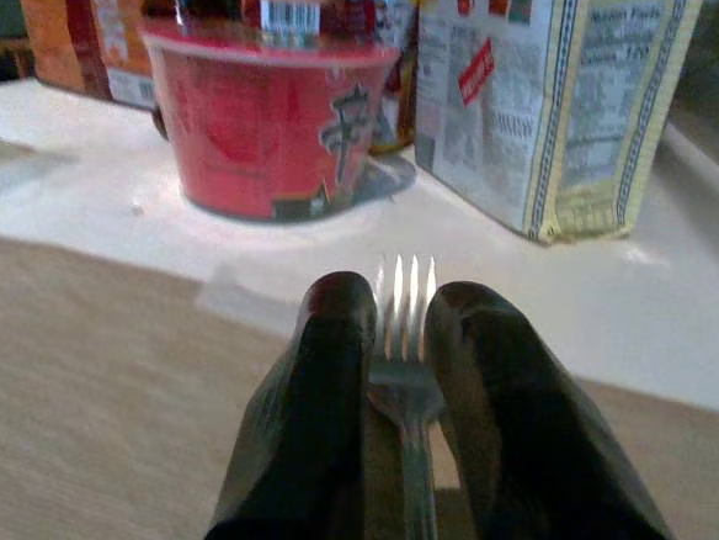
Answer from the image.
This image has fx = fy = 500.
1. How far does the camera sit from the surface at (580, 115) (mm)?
237
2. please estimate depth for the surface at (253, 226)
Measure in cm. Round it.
26
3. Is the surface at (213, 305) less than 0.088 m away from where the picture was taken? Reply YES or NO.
NO.
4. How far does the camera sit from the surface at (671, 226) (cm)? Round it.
30
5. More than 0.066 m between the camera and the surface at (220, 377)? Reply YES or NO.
YES.
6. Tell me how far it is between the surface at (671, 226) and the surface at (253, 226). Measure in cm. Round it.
25
